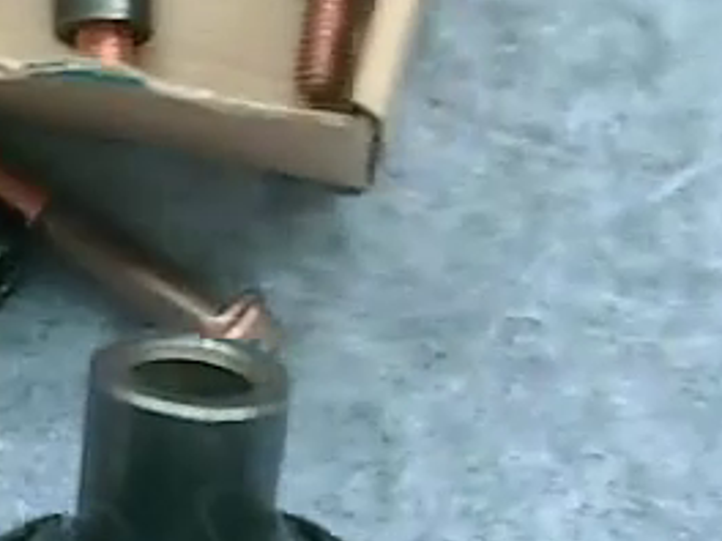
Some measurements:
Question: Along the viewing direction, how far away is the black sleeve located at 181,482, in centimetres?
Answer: 10 centimetres

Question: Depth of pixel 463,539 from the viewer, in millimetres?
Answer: 210 millimetres

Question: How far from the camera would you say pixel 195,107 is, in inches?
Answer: 7 inches

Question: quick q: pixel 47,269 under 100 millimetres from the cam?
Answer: No

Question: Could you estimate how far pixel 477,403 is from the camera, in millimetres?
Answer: 213 millimetres

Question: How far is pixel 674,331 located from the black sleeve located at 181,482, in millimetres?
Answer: 130 millimetres

